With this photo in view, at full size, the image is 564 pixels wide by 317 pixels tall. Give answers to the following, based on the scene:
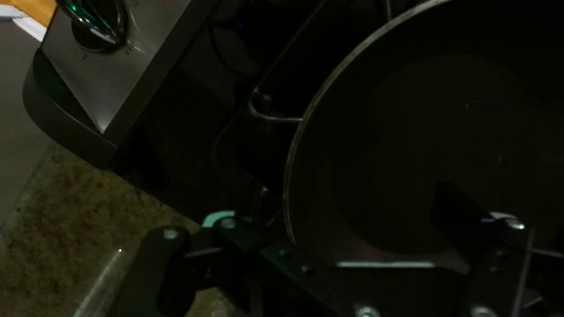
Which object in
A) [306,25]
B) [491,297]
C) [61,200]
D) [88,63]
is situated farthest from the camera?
[61,200]

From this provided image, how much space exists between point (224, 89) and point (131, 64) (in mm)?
69

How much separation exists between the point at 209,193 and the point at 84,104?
0.387ft

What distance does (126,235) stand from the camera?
29.1cm

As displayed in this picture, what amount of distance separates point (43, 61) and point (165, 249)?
0.781 feet

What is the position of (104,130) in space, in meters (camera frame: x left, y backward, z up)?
(0.137, -0.246, 0.023)

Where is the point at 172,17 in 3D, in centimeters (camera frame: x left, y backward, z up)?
(7.7, -22.3, 9.8)

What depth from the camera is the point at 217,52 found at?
0.760ft

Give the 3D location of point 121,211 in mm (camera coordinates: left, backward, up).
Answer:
(141, -281, -45)

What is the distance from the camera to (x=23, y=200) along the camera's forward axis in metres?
0.275

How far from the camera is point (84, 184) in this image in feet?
0.886

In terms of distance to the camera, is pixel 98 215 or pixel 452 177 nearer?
pixel 452 177

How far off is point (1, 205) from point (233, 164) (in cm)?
21.6

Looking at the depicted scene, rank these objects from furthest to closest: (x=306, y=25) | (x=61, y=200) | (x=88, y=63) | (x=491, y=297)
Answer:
(x=61, y=200), (x=88, y=63), (x=306, y=25), (x=491, y=297)

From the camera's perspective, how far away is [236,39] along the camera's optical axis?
0.752 feet

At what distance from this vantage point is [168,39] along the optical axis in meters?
0.226

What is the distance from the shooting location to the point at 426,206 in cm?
21.6

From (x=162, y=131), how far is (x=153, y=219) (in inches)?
3.33

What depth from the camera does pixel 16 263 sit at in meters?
0.296

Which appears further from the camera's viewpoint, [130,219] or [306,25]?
[130,219]

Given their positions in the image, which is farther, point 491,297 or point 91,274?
point 91,274

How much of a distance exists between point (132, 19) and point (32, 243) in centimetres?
21.9

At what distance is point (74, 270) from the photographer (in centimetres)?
30.1
